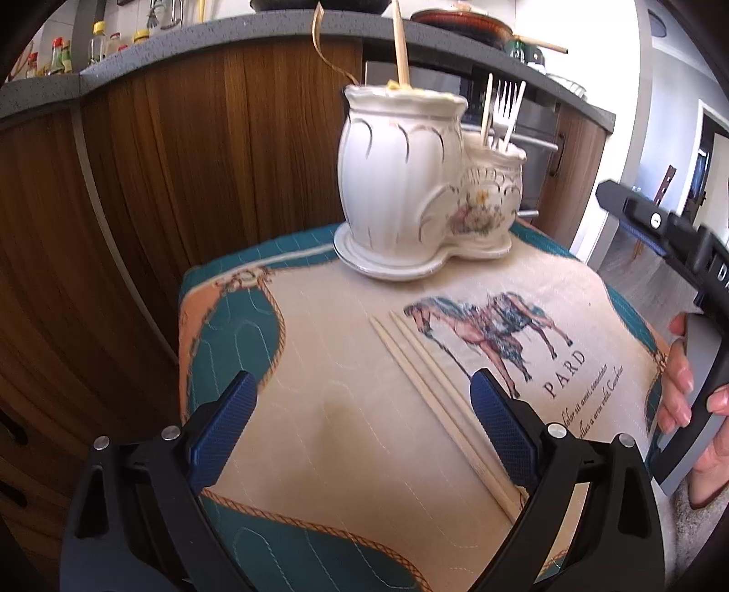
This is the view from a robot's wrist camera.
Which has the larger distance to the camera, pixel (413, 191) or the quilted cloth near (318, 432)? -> pixel (413, 191)
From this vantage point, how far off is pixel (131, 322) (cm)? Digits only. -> 38.8
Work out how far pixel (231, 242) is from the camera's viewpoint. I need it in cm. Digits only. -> 45.9
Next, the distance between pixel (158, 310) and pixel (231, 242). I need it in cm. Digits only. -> 22.4
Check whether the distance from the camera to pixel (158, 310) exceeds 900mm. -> no
